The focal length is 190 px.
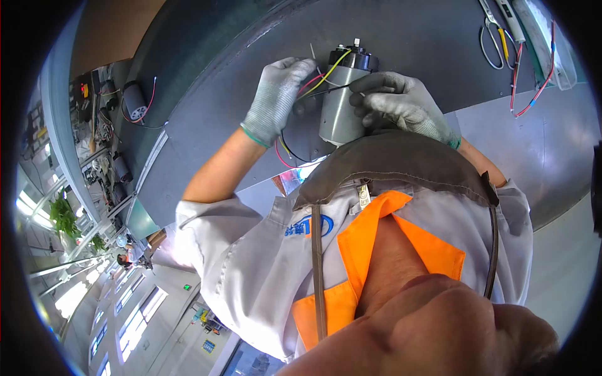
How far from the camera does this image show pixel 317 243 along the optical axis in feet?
0.558

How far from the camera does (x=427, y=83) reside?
0.269 m

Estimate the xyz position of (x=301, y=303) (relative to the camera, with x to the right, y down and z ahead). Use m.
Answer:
(-0.010, 0.101, 0.148)

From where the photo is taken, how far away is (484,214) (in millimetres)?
132

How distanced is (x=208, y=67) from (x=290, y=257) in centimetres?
48.5

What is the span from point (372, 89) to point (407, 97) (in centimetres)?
5.4

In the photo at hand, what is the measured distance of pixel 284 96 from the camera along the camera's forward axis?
216 millimetres

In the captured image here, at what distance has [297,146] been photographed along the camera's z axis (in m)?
0.412

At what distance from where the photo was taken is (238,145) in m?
0.234

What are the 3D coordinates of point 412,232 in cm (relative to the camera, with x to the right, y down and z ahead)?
(8.8, 3.8, 15.1)

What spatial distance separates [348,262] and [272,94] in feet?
0.666

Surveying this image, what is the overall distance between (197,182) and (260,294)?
186 millimetres

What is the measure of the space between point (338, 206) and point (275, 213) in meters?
0.094

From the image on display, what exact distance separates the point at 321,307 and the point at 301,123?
1.122 ft

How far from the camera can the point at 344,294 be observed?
0.139m

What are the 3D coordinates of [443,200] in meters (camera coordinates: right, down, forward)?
(0.130, 0.011, 0.160)

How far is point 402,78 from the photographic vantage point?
7.85 inches

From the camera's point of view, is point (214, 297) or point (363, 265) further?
point (214, 297)

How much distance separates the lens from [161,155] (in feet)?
2.067
